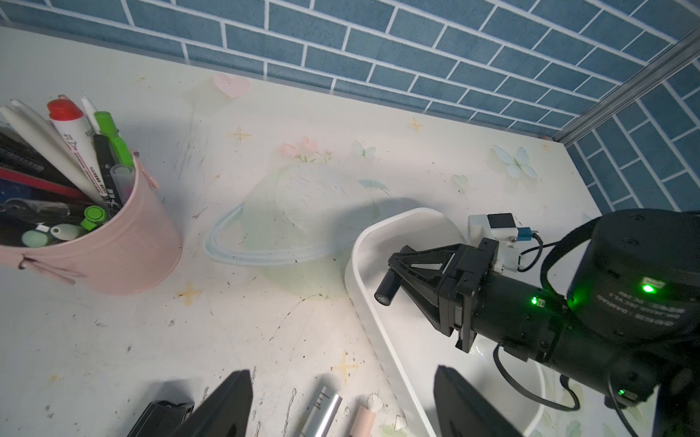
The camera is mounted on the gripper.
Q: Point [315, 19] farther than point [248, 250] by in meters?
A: 0.079
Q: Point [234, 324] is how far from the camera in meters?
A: 0.265
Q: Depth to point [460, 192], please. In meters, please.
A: 0.459
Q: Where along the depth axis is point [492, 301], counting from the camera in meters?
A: 0.201
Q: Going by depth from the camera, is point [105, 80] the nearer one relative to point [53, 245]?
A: no
